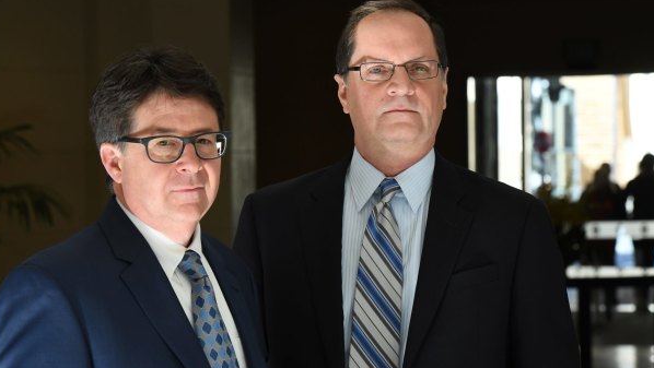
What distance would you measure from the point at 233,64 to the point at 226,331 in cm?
517

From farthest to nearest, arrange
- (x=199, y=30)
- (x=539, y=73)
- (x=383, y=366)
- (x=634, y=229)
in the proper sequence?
(x=634, y=229) → (x=539, y=73) → (x=199, y=30) → (x=383, y=366)

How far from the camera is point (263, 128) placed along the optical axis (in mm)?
10080

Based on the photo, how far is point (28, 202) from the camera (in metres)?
6.79

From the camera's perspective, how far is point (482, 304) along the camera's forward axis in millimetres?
2304

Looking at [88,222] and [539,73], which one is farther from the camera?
[539,73]

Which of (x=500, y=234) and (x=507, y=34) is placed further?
(x=507, y=34)

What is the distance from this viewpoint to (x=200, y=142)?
6.00 feet

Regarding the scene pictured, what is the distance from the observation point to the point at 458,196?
2388 mm

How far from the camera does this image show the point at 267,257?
2459 millimetres

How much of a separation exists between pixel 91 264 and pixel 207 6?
17.4 feet

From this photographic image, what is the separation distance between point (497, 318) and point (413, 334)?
0.18 meters

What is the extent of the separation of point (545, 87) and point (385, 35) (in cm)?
1096

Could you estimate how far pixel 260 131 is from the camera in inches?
397

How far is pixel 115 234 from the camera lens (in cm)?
182

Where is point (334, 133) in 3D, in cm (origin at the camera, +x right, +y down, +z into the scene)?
(6, -44, 1011)

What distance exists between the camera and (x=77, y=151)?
6848 mm

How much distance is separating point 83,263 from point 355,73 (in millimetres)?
849

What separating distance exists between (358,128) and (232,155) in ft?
16.1

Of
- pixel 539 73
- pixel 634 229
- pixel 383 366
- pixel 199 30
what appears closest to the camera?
pixel 383 366

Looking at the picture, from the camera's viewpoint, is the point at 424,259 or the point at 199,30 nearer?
the point at 424,259

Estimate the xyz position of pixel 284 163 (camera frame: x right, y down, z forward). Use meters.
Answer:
(-0.37, -0.18, 10.04)

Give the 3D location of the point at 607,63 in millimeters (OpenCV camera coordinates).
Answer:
(2428, -1041, 9962)
